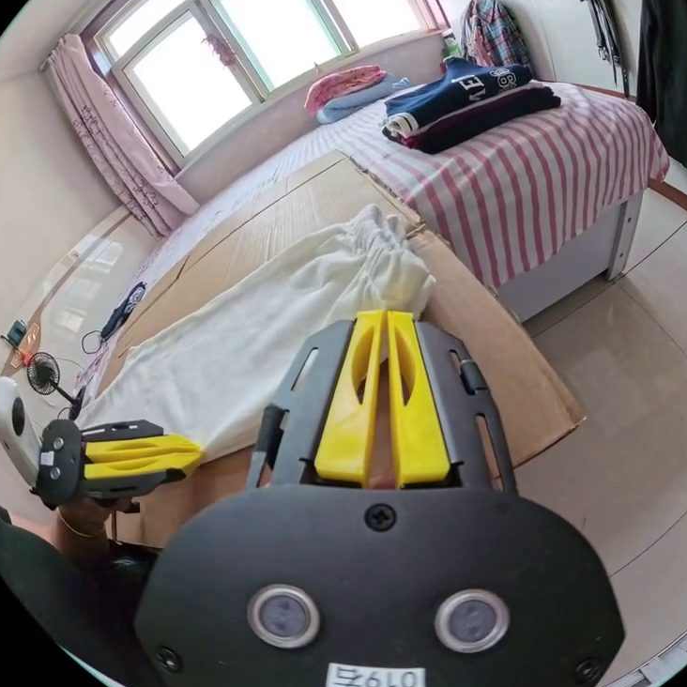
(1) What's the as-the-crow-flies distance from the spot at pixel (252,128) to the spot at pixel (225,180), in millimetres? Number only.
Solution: 726
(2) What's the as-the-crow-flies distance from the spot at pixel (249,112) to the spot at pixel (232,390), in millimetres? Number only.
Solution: 3662
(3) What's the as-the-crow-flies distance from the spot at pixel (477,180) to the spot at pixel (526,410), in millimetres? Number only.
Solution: 526
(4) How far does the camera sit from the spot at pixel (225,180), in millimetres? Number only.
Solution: 2787
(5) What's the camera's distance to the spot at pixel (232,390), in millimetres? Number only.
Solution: 388
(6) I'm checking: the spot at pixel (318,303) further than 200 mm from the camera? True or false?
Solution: true
